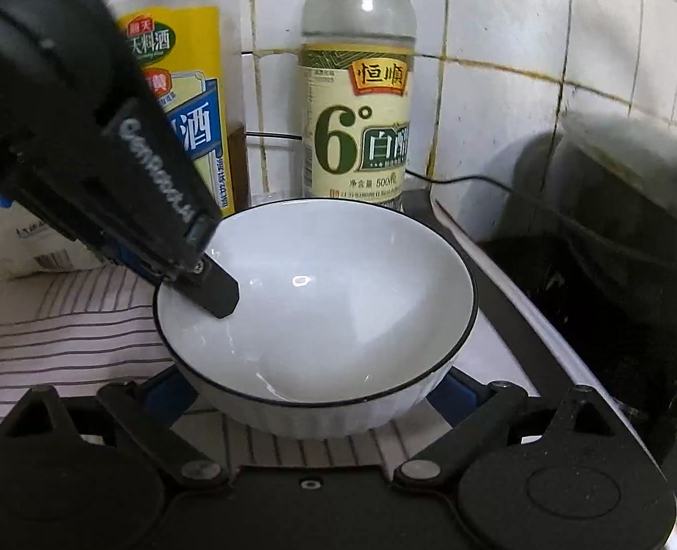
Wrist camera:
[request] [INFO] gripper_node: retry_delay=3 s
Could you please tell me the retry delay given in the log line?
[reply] The retry delay is 3 s.
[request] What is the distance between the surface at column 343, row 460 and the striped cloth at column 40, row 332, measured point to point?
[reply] 19.3 centimetres
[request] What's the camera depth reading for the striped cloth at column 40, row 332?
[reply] 17.3 centimetres
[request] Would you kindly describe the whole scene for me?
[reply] The scene looks like a kitchen counter covered with a striped cloth, where a white bowl with a dark rim sits in front of a black gripper. Behind it are a labelled bottle and a yellow package against a white tiled wall with stained grout. A dark pot-like object stands in shadow on the right, and a black arm reaches in from the upper left.
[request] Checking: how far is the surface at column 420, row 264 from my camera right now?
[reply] 14.8 centimetres
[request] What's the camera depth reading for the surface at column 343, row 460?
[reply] 13.6 centimetres
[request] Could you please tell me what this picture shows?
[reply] A black robotic gripper holds the edge of a white bowl with a dark rim on a striped cloth, with a bottle and a yellow package behind it against a tiled wall.
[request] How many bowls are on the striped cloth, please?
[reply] One bowl
